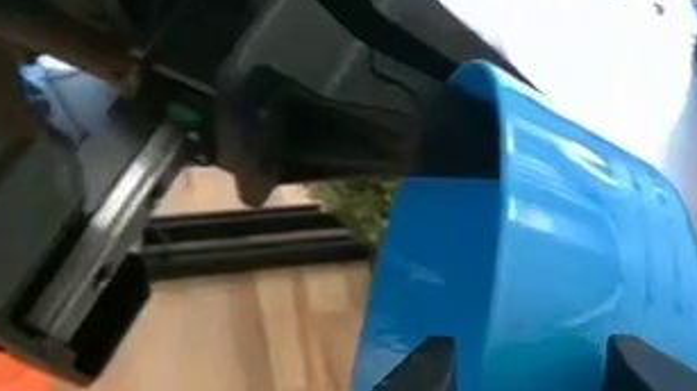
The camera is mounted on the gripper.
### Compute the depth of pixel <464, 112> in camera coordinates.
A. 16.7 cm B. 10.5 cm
A.

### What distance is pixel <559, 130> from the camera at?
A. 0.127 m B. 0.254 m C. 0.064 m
A.

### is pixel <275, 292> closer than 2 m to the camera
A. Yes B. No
A.

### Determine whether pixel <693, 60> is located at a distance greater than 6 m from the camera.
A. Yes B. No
B.

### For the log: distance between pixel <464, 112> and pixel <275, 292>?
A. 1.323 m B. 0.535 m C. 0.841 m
B.

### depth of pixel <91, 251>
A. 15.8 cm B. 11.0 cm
A.

